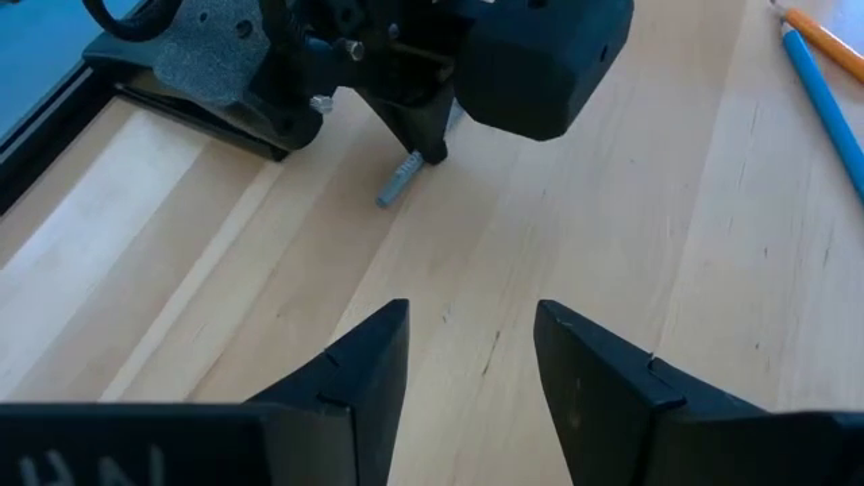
The forward distance from the fingertips along the gripper's pointing direction to the pencil near x=824, y=39 is 170 mm.
The sideways and vertical offset from the gripper's axis to the pencil near x=824, y=39 is 205 mm to the right and 82 mm up.
